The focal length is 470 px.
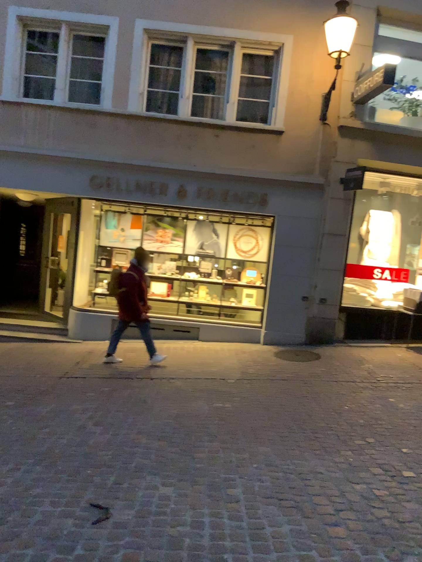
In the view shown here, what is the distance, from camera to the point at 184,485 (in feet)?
9.76

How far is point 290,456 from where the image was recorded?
11.5 feet

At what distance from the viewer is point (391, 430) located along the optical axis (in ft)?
13.5

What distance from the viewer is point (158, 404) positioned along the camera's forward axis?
189 inches

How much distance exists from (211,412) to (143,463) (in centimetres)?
134

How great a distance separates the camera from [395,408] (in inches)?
188

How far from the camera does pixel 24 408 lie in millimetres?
4535

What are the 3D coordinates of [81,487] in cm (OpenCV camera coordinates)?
(-80, 133, 291)

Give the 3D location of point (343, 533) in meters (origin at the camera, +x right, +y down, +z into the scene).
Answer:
(0.70, 1.38, 2.48)

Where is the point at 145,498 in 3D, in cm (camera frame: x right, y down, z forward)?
(-39, 134, 279)

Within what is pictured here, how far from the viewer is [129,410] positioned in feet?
14.8

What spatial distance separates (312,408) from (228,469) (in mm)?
1743

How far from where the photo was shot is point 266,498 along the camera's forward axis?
283 centimetres

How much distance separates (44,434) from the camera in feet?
12.5

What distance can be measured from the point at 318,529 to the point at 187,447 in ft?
4.42
